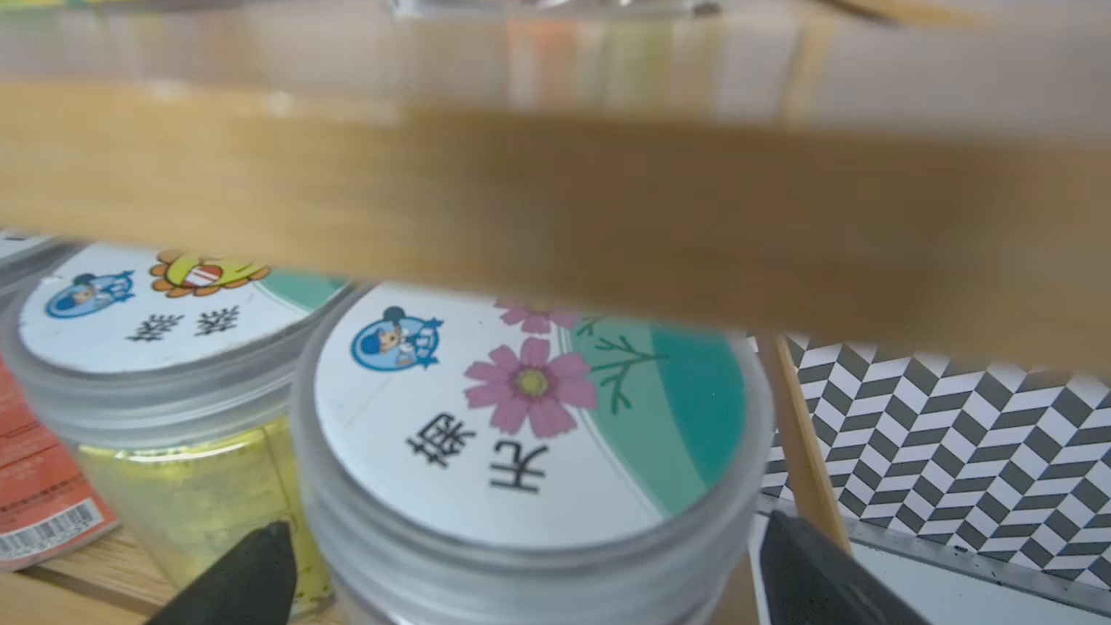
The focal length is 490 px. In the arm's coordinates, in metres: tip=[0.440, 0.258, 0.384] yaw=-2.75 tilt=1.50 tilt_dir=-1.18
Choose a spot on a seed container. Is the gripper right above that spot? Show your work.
Seed container: pixel (527, 409)
Going straight down, the gripper lands at: (502, 542)
Offset right in the picture ≈ 0.004 m
Offset up in the picture ≈ 0.003 m
Picture right, in the arm's axes = (cos(yaw), sin(yaw)) = (cos(-2.75), sin(-2.75)) = (-0.924, -0.382)
Picture up, in the arm's axes = (-sin(yaw), cos(yaw)) = (0.382, -0.924)
Move = offset right × picture right + offset up × picture up = 0.004 × (-0.924, -0.382) + 0.003 × (0.382, -0.924) = (-0.003, -0.004) m
New position = tip + move = (0.440, 0.258) + (-0.003, -0.004) = (0.437, 0.254) m
Distance to move = √((-0.003)² + (-0.004)²) = 0.005 m
Lined up (within 0.02 m)? 0.005 < 0.02, so yes
